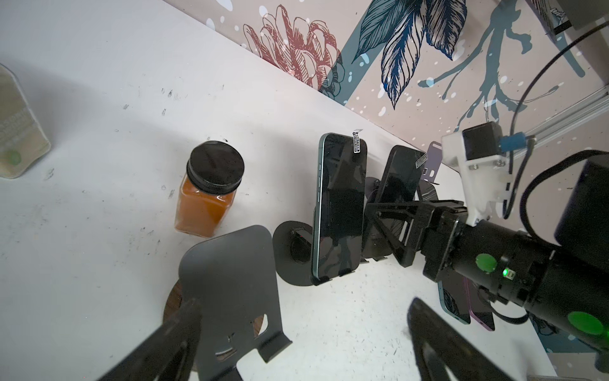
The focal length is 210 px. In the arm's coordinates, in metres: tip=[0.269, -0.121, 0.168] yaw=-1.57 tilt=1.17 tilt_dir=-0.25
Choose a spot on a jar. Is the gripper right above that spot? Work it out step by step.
Jar: at (214, 167)
Where the gripper would land: (237, 328)
Error right in the picture ≈ -0.048 m
Error up in the picture ≈ 0.096 m
Picture right, in the arm's axes = (cos(yaw), sin(yaw)) = (cos(-1.57), sin(-1.57)) = (0.001, -1.000)
Picture up, in the arm's axes = (-sin(yaw), cos(yaw)) = (1.000, 0.001)
Move = error right × picture right + error up × picture up = -0.048 × (0.001, -1.000) + 0.096 × (1.000, 0.001) = (0.096, 0.048) m
Target = tip + move = (0.269, -0.121) + (0.096, 0.048) = (0.365, -0.073) m
Distance to move = √(0.096² + 0.048²) = 0.107 m
Lined up (within 0.02 m)? 0.107 ≥ 0.02, so no
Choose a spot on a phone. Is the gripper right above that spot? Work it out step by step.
Phone: at (341, 164)
Where the gripper would land: (237, 328)
Error right in the picture ≈ 0.071 m
Error up in the picture ≈ 0.138 m
Picture right, in the arm's axes = (cos(yaw), sin(yaw)) = (cos(-1.57), sin(-1.57)) = (0.001, -1.000)
Picture up, in the arm's axes = (-sin(yaw), cos(yaw)) = (1.000, 0.001)
Move = error right × picture right + error up × picture up = 0.071 × (0.001, -1.000) + 0.138 × (1.000, 0.001) = (0.138, -0.071) m
Target = tip + move = (0.269, -0.121) + (0.138, -0.071) = (0.407, -0.192) m
Distance to move = √(0.138² + (-0.071)²) = 0.155 m
Lined up (within 0.02 m)? 0.155 ≥ 0.02, so no
